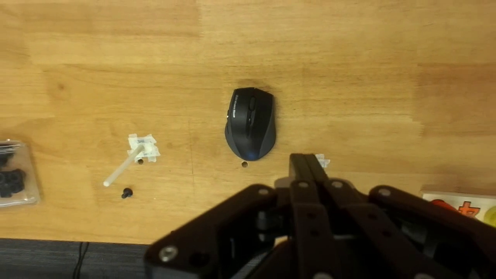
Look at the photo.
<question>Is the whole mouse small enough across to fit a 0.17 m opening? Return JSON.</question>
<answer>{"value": true}</answer>
